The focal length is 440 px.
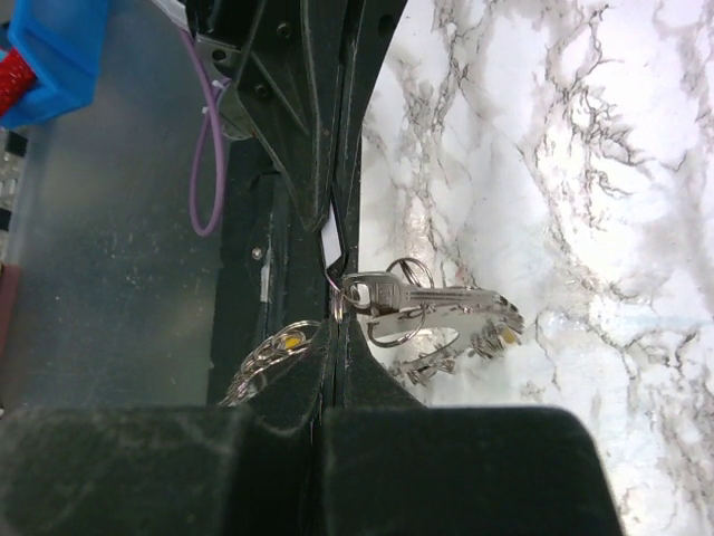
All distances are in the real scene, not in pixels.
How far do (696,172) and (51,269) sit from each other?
69.0 cm

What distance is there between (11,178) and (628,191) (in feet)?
2.592

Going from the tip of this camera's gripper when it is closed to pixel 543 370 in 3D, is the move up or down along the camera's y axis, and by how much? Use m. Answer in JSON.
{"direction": "down", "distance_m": 0.053}

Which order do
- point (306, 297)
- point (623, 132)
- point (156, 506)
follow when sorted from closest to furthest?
point (156, 506) < point (623, 132) < point (306, 297)

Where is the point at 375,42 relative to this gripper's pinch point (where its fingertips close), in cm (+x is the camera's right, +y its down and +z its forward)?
(1.2, -10.6, 1.7)

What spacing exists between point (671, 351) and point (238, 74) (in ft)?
1.036

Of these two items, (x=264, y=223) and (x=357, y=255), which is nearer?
(x=357, y=255)

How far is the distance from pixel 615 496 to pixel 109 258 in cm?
55.0

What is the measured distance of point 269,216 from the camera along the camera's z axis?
0.444 meters

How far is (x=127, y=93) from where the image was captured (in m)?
0.583

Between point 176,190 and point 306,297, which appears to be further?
point 176,190

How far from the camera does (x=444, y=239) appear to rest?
1.220ft

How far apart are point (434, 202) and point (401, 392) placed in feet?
1.026

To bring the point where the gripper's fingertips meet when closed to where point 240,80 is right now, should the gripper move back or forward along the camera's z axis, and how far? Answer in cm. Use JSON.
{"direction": "forward", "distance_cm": 4.3}

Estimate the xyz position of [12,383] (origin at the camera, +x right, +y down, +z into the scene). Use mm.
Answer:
(-430, 140, 536)

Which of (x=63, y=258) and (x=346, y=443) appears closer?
(x=346, y=443)

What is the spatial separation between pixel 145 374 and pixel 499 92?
445 mm

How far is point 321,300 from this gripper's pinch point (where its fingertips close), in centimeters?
25.7

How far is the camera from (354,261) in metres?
0.401

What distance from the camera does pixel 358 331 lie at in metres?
0.134

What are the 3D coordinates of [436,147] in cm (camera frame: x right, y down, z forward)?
(6.9, -11.0, 39.4)

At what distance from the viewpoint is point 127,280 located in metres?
0.501

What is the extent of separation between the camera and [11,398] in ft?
1.736

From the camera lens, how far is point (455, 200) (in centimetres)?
37.6

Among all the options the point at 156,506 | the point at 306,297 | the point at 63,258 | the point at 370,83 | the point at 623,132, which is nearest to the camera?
the point at 156,506

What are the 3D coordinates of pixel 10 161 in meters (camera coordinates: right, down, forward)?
(-0.516, -0.161, 0.640)

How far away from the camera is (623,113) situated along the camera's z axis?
13.38 inches
